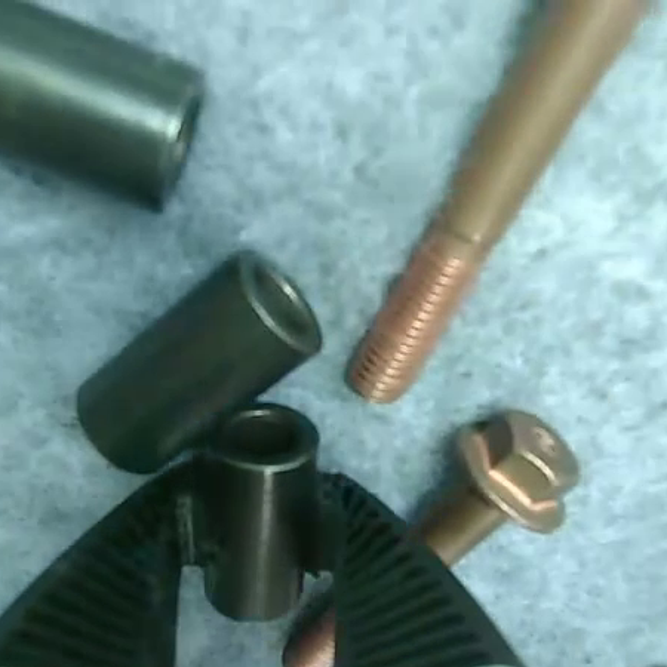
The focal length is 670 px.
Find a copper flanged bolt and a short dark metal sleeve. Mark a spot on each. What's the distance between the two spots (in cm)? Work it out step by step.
Copper flanged bolt: at (521, 467), depth ≈ 10.2 cm
Short dark metal sleeve: at (243, 326), depth ≈ 8.7 cm
Gap across the image ≈ 4.6 cm
Depth gap = 10.2 - 8.7 = 1.5 cm
Total distance = sqrt(gap across the image^2 + depth gap^2) = sqrt(4.6^2 + 1.5^2) = 4.8 cm
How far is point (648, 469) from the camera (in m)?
0.12
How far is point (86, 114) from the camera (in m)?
0.07
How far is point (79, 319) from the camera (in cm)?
10.4
